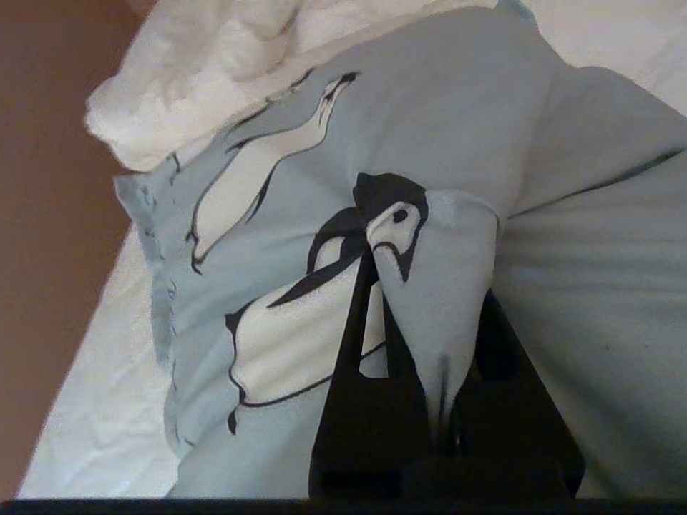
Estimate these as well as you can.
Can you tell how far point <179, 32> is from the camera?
~1059 mm
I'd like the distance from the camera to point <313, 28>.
~1055 mm
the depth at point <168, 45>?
~1070 mm
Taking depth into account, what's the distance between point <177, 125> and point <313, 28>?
~370 mm
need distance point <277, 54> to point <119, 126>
~376 mm
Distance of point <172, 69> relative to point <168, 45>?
~65 mm
